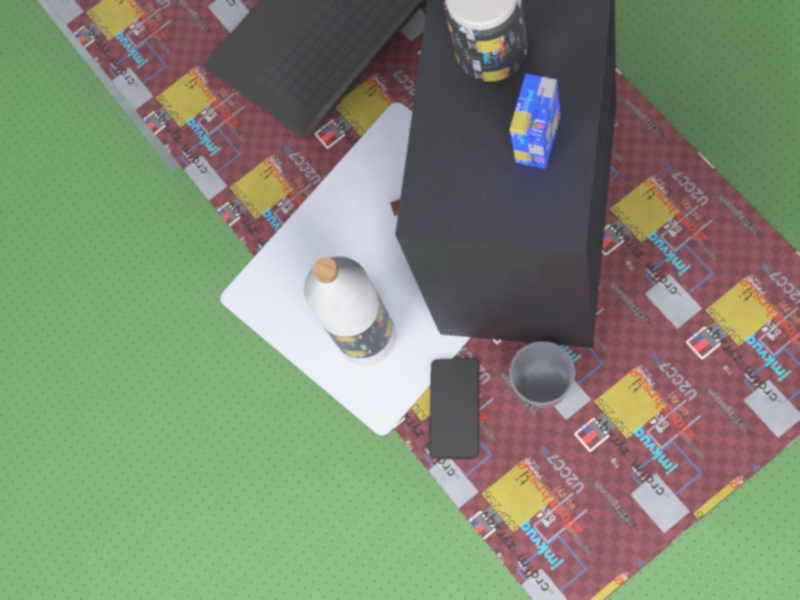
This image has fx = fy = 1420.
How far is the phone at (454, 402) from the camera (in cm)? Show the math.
Physical size: about 14.6 cm
Edges: (454, 358), (454, 459)
Apparent size = 459 - 358 = 101 px
Distance from the camera = focal length * physical size / apparent size = 1420 * 14.6 / 101 = 205.3 cm
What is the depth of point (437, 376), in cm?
203.8
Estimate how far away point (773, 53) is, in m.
2.97
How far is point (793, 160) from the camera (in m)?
2.90
